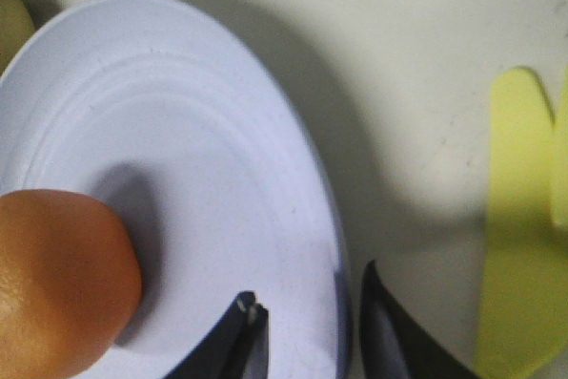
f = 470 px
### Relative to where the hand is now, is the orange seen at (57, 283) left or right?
left

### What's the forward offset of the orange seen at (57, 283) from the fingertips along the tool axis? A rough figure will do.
4 cm

